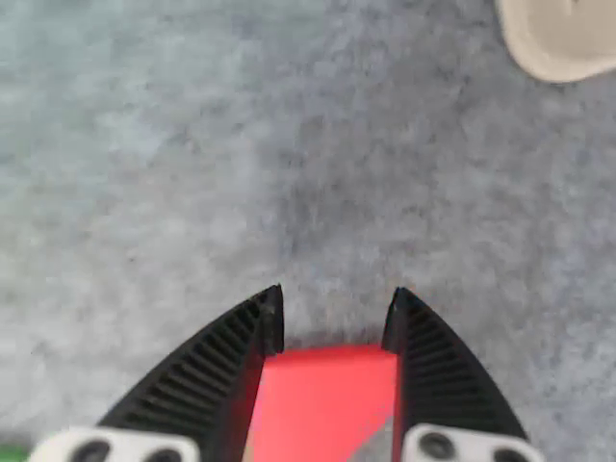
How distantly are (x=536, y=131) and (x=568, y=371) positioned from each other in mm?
81

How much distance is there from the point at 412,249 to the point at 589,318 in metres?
0.062

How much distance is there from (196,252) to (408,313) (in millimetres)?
70

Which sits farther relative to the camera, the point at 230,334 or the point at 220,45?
the point at 220,45

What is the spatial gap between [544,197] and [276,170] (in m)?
0.082

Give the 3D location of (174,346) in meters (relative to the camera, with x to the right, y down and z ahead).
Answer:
(-0.044, 0.041, 0.150)

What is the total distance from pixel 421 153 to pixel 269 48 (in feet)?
0.178

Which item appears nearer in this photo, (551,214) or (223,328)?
(223,328)

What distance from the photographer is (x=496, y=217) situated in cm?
13.6

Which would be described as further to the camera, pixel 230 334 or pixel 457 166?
pixel 457 166

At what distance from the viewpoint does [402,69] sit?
12.6cm

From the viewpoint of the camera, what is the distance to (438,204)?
0.444ft

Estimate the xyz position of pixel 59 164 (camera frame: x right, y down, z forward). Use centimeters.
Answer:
(-7.6, -1.9, 13.6)

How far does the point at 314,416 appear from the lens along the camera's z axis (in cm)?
14.8

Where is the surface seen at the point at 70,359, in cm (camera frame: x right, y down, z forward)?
(-8.1, 4.6, 15.3)

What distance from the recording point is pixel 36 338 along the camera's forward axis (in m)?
0.151

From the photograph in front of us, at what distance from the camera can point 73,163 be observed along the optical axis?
0.447ft

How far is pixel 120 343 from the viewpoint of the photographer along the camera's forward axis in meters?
0.151

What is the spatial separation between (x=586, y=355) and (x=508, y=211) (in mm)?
58

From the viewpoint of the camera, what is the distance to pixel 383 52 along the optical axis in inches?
4.93

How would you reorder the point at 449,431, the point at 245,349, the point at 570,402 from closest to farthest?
1. the point at 449,431
2. the point at 245,349
3. the point at 570,402

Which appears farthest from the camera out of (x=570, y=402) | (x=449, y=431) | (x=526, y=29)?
(x=570, y=402)

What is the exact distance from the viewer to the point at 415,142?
13.1 centimetres
